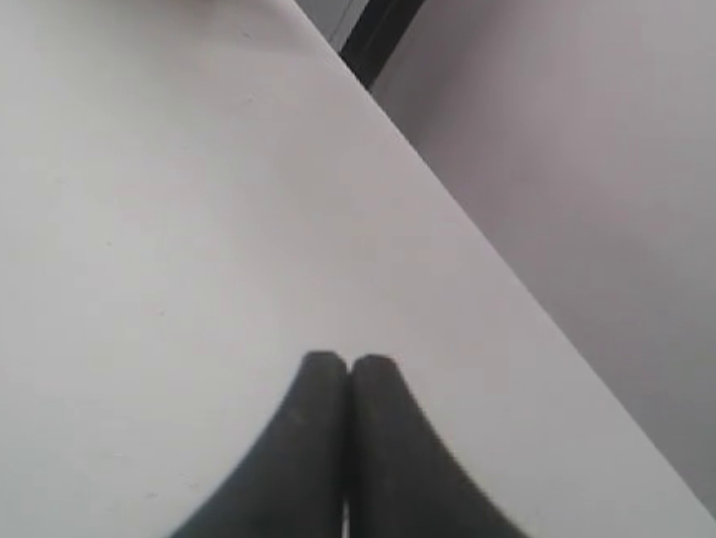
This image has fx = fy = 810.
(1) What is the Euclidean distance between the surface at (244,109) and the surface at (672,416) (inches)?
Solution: approx 27.2 in
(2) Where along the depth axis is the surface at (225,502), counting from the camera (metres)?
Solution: I'd estimate 0.080 m.
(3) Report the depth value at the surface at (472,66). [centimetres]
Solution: 117.6 cm.
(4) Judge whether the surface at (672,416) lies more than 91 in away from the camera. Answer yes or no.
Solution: No
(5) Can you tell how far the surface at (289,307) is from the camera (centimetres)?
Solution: 45.4 cm or so.
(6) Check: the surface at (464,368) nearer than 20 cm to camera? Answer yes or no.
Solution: No
